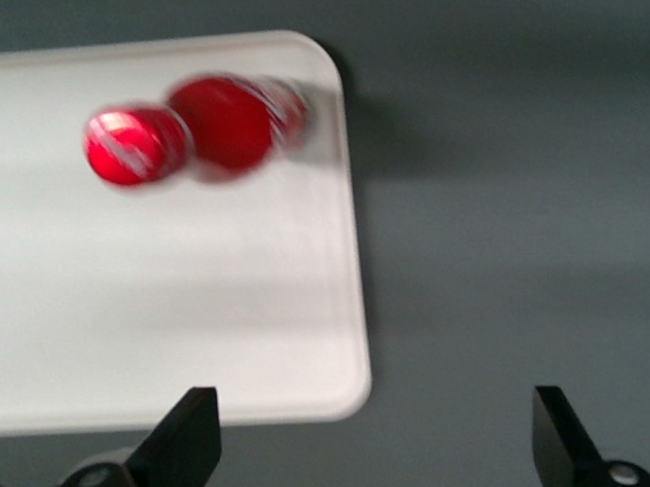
(1) What's the approach distance from the fingertips to the blurred bottle located at (231, 126)?
Solution: 0.06 metres
(2) Is the blurred bottle located at (231, 126) to the gripper's left or to its right?
Solution: left
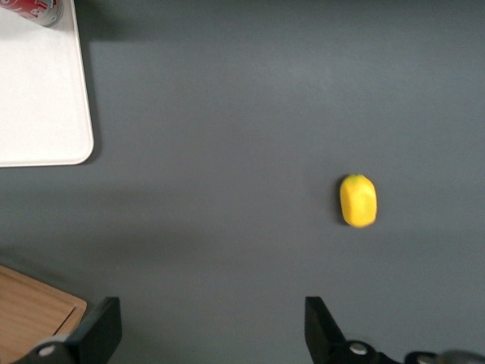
(3) What's the approach distance from the fingertips to the tray located at (22, 97)?
Solution: 0.30 metres
(4) Is the yellow lemon-like ball located at (358, 201) to the gripper's left or to its right?
Solution: right
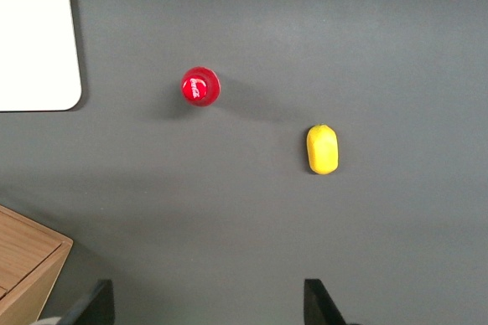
(5) What's the approach distance from the fingertips to the red round cap located at (201, 87)?
Solution: 0.21 metres
(6) Is the red round cap located at (201, 87) to the gripper's left or to its right?
Solution: left
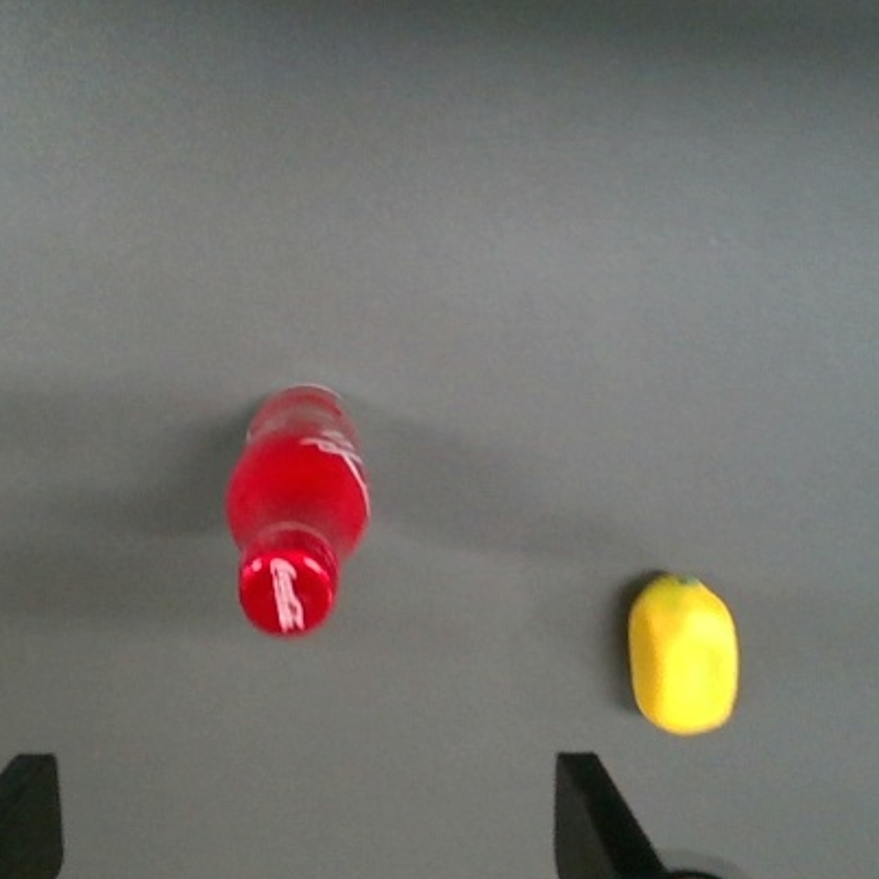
(7) What's the approach distance from the fingertips to the bottle located at (291, 509)?
Solution: 0.10 metres
(8) Is the yellow ball located at (683, 651) to the gripper's left or to its right?
Solution: right
